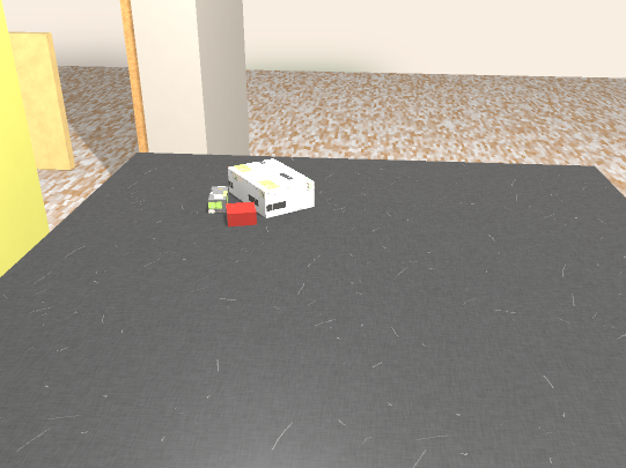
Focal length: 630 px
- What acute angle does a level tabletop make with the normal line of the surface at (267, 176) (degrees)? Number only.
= 90
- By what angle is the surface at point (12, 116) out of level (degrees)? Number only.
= 90
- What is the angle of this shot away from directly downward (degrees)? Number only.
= 65
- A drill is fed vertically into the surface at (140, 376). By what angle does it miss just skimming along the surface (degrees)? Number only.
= 90
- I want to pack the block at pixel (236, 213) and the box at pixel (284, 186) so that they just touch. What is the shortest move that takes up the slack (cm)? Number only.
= 0.7
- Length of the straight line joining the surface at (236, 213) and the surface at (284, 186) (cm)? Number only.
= 9.0
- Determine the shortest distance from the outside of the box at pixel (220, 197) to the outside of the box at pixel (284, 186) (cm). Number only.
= 1.5
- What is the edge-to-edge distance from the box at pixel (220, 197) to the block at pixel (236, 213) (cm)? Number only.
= 1.2
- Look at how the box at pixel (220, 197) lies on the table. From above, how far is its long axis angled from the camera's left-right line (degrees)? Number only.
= 88
